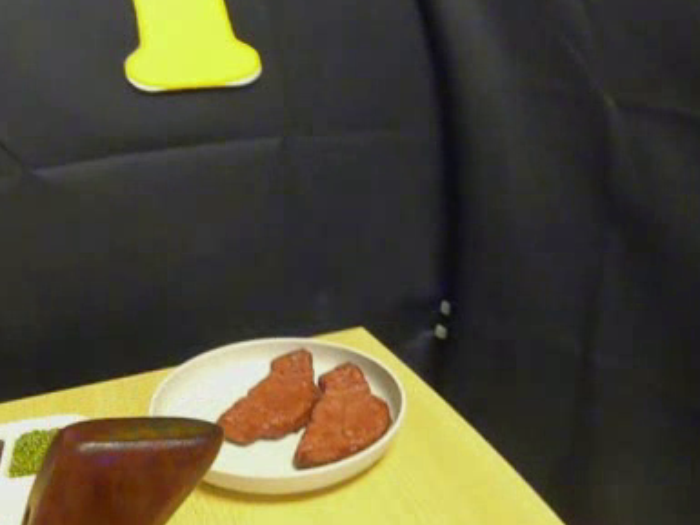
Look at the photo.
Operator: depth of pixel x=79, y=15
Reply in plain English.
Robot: Roughly 52.2 centimeters from the viewpoint.
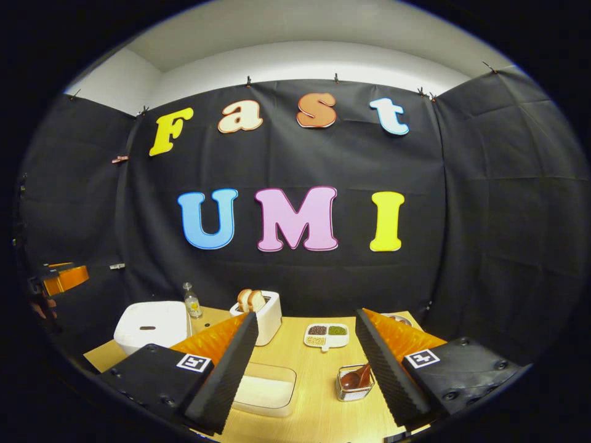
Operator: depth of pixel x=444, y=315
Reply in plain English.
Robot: Roughly 67.8 centimeters from the viewpoint.
